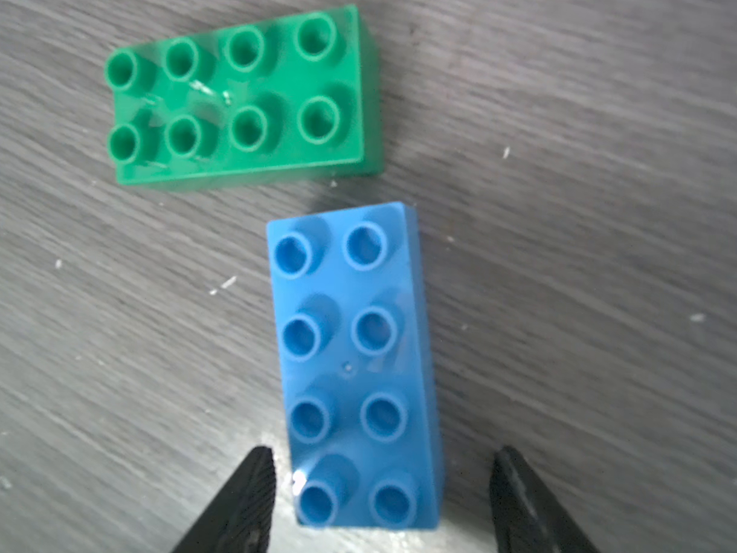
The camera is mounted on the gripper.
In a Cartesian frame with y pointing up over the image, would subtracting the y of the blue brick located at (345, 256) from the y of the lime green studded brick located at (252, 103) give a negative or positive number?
Positive.
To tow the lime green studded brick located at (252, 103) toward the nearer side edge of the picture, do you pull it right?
No.
